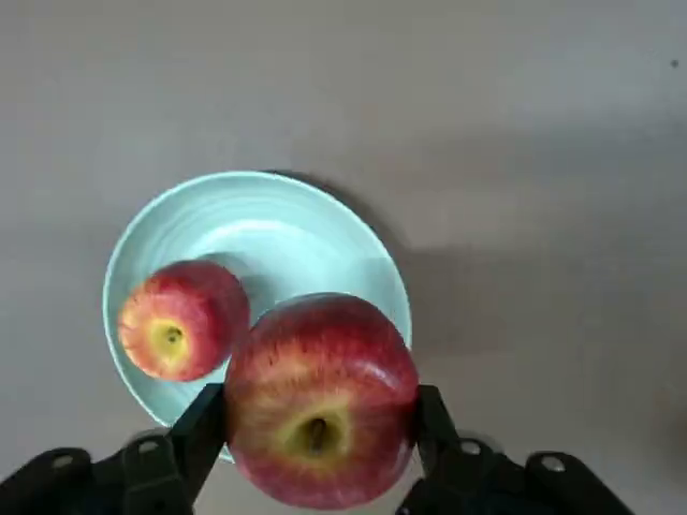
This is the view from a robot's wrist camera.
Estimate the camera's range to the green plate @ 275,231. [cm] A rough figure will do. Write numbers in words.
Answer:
twenty-six centimetres
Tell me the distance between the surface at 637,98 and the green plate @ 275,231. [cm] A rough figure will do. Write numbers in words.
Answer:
twenty-three centimetres
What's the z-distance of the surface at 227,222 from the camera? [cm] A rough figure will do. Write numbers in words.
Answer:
twenty-six centimetres
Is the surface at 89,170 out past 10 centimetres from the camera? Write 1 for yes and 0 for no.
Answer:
1
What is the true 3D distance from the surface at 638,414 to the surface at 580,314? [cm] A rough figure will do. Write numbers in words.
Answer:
eight centimetres
